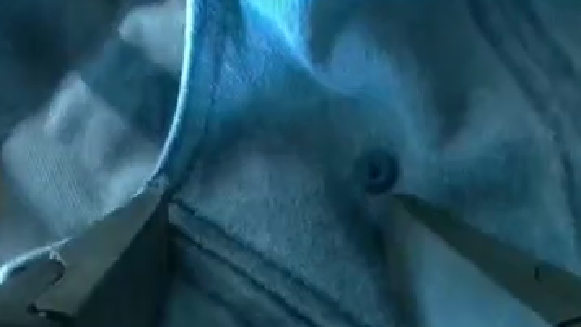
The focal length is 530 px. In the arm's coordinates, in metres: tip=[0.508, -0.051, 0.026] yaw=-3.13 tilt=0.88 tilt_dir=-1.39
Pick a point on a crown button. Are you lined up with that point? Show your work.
Crown button: at (375, 173)
Going straight down, the gripper lands at: (287, 219)
Offset right in the picture ≈ 0.018 m
Offset up in the picture ≈ 0.008 m
Picture right, in the arm's axes = (cos(yaw), sin(yaw)) = (cos(-3.13), sin(-3.13)) = (-1.000, -0.012)
Picture up, in the arm's axes = (-sin(yaw), cos(yaw)) = (0.012, -1.000)
Move = offset right × picture right + offset up × picture up = 0.018 × (-1.000, -0.012) + 0.008 × (0.012, -1.000) = (-0.018, -0.008) m
Target = tip + move = (0.508, -0.051) + (-0.018, -0.008) = (0.490, -0.059) m
Distance to move = √((-0.018)² + (-0.008)²) = 0.01970 m
Lined up (within 0.02 m)? 0.01970 < 0.02, so yes
